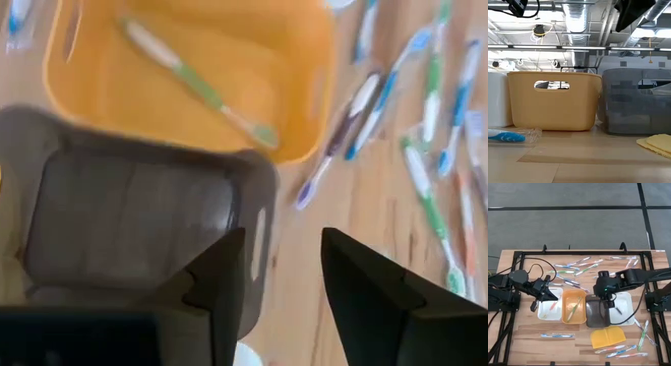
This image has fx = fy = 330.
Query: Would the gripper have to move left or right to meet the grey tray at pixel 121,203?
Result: Left.
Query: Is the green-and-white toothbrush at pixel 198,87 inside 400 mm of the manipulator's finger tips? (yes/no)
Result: Yes.
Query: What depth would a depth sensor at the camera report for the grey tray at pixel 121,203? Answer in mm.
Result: ~290 mm.
